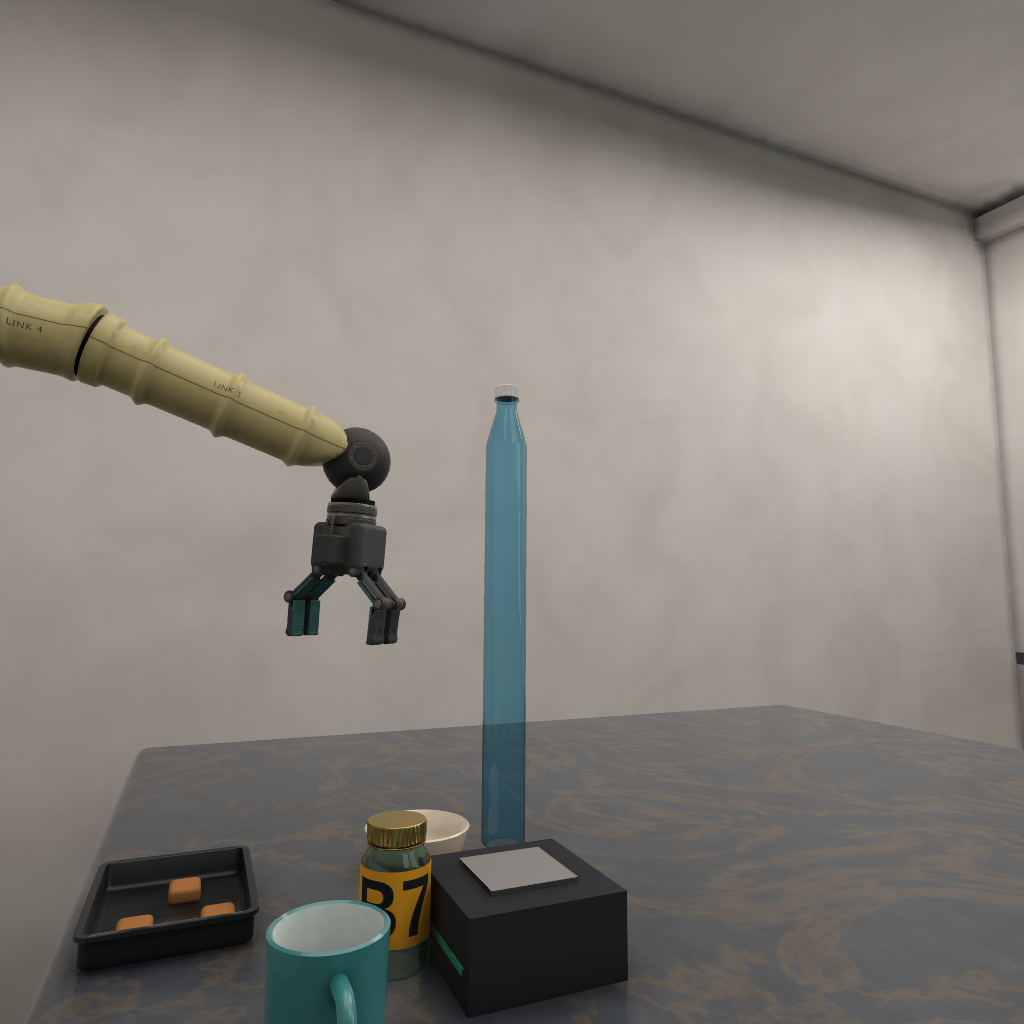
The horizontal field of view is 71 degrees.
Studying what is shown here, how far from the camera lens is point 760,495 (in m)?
2.605

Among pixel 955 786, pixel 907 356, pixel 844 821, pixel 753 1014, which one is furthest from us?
pixel 907 356

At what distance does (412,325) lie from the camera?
2138 mm

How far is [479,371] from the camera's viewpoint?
7.248ft

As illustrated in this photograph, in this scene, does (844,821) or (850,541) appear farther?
(850,541)

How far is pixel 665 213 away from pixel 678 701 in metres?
1.722

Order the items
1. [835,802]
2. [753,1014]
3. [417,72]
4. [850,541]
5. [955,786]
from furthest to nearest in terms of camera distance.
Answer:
[850,541]
[417,72]
[955,786]
[835,802]
[753,1014]

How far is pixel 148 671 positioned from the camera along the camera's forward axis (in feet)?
5.787

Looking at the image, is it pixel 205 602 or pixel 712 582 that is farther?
pixel 712 582

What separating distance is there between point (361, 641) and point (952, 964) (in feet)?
5.184

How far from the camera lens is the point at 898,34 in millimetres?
2261

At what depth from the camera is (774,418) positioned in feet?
8.765

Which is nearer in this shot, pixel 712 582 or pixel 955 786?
pixel 955 786

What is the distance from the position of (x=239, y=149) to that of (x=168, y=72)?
25.7cm

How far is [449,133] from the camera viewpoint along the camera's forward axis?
2257 mm

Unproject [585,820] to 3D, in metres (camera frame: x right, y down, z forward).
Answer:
(0.104, 0.437, 1.007)

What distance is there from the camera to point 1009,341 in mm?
3169

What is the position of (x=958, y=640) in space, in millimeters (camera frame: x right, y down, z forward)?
(1848, 532, 2943)

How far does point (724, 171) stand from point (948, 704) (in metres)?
2.293

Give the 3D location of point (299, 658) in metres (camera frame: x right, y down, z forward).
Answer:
(-0.570, 0.393, 1.908)

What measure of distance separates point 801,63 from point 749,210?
0.494 m

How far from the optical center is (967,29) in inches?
88.16

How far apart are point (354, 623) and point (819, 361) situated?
80.71 inches
